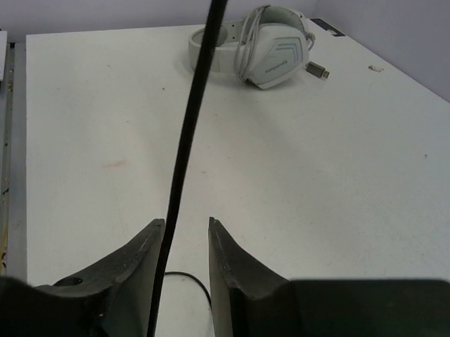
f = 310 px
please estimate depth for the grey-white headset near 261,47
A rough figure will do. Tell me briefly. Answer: About 18 inches from the camera.
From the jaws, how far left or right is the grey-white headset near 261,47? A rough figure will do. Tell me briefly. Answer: 4 inches right or so.
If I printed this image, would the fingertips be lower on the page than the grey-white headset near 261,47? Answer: Yes.
